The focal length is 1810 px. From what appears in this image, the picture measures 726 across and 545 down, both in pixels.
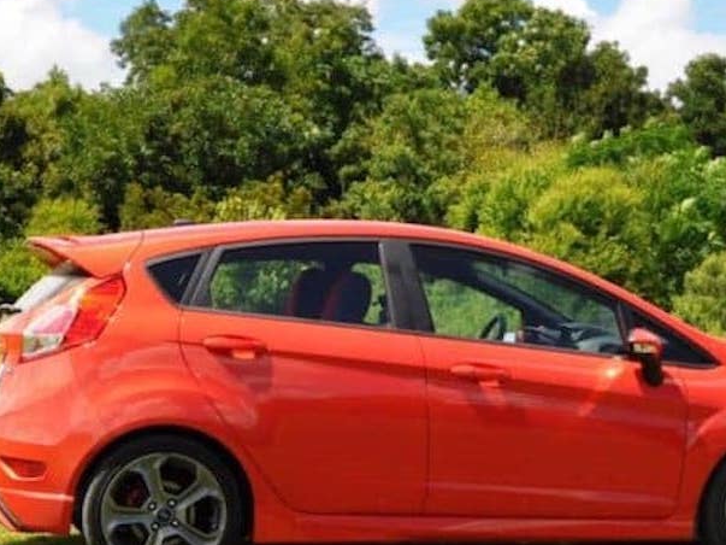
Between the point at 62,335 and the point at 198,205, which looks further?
the point at 198,205

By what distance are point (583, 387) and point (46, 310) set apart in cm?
240

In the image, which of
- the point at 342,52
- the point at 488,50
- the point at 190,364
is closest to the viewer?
the point at 190,364

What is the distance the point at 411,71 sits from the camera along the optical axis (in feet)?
228

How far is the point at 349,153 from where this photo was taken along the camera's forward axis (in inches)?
2301

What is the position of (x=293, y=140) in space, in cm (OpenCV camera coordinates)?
(-221, -419, 5766)

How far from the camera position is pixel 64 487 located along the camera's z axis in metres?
7.70

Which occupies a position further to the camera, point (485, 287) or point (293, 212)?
point (293, 212)

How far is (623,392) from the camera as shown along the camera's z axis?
8112 mm

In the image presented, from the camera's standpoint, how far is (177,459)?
774 centimetres

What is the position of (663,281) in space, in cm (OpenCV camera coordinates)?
(704, 21, 4214)

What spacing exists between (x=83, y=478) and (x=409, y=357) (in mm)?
1490

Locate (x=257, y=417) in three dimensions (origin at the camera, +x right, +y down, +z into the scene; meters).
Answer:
(-0.45, 0.62, 7.78)

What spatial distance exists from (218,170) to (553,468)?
48287mm

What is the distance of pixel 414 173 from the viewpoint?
181 ft

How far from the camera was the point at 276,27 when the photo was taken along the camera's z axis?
67.0m

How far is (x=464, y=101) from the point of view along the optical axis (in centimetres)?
6316

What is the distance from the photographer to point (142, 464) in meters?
7.72

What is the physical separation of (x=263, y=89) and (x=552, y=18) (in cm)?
2187

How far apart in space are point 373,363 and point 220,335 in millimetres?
672

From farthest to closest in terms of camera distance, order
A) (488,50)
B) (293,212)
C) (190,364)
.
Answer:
(488,50) > (293,212) > (190,364)

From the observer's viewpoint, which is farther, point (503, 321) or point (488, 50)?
point (488, 50)

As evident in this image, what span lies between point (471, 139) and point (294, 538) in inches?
1969
